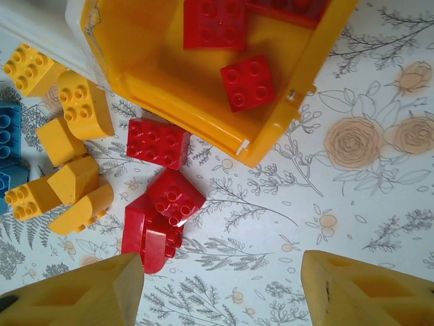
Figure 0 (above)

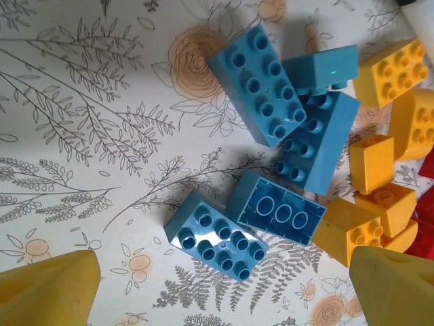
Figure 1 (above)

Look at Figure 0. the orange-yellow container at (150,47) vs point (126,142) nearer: The orange-yellow container at (150,47).
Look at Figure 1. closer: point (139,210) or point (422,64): Point (139,210).
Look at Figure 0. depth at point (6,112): 0.260 m.
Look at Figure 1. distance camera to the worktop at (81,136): 0.140 m.
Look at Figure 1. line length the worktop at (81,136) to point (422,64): 0.236 m.
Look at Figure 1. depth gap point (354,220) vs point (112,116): 0.044 m.
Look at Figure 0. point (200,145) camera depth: 0.225 m.
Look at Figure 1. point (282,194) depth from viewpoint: 0.177 m.
